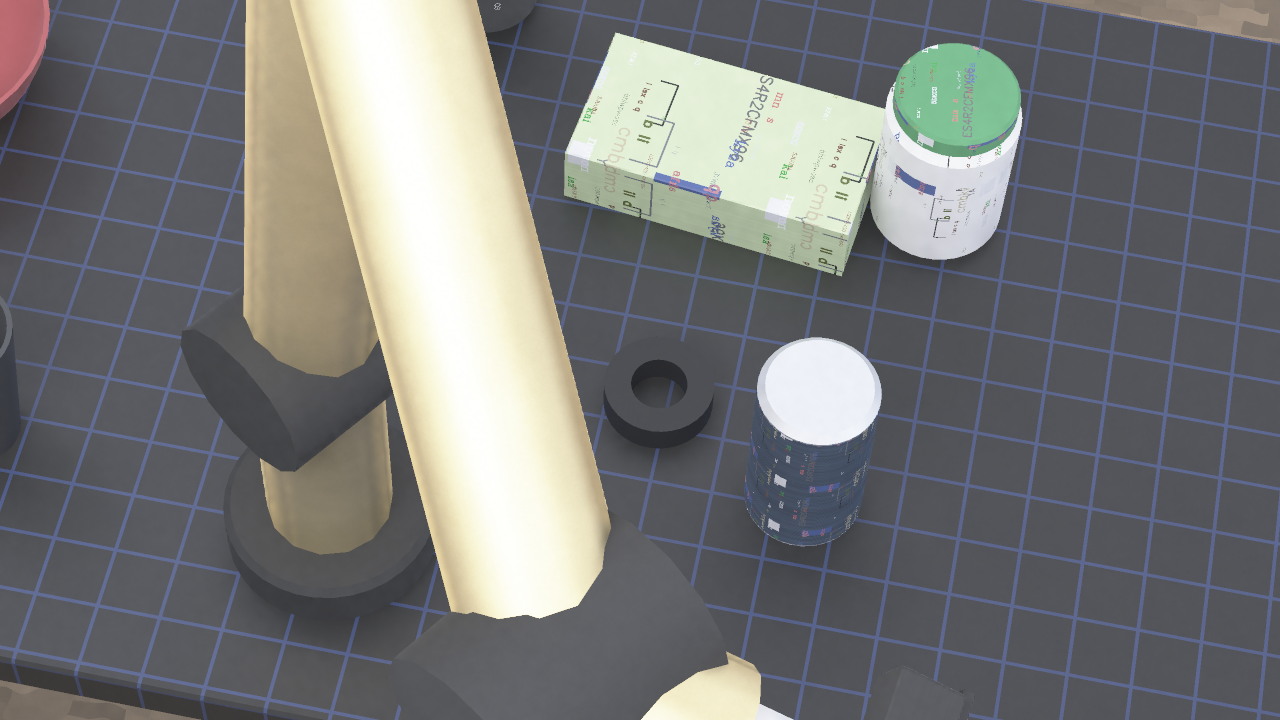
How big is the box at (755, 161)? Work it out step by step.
Real size: about 17.5 cm
Endpoints: (583, 111), (869, 194)
Apparent size = sqrt((869 - 583)^2 + (194 - 111)^2) = 298 px
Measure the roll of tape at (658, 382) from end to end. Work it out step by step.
Real size: about 6.6 cm
Endpoints: (658, 337), (658, 447)
Apparent size = 447 - 337 = 110 px
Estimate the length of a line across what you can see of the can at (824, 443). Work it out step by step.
Real size: about 6.4 cm
Endpoints: (751, 433), (871, 450)
Apparent size = sqrt((871 - 751)^2 + (450 - 433)^2) = 121 px
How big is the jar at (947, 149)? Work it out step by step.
Real size: about 13.2 cm
Endpoints: (929, 258), (965, 44)
Apparent size = sqrt((965 - 929)^2 + (258 - 44)^2) = 217 px
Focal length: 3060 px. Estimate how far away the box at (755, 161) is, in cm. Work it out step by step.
Distance from the camera = focal length * real size / apparent size = 3060 * 17.5 / 298 = 179.7 cm
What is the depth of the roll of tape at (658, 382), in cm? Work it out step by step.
Distance from the camera = focal length * real size / apparent size = 3060 * 6.6 / 110 = 183.6 cm
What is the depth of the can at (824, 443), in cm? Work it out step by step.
Distance from the camera = focal length * real size / apparent size = 3060 * 6.4 / 121 = 161.9 cm
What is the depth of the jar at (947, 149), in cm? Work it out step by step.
Distance from the camera = focal length * real size / apparent size = 3060 * 13.2 / 217 = 186.1 cm
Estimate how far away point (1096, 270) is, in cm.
180.2
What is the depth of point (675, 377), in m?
1.749
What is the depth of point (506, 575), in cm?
113.5
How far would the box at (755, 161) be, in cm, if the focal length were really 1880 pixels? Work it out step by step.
Distance from the camera = focal length * real size / apparent size = 1880 * 17.5 / 298 = 110.4 cm
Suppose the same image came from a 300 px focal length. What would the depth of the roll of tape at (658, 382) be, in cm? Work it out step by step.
Distance from the camera = focal length * real size / apparent size = 300 * 6.6 / 110 = 18.0 cm
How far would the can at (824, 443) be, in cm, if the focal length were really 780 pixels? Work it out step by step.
Distance from the camera = focal length * real size / apparent size = 780 * 6.4 / 121 = 41.3 cm
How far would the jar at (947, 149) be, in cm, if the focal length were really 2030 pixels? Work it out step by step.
Distance from the camera = focal length * real size / apparent size = 2030 * 13.2 / 217 = 123.5 cm
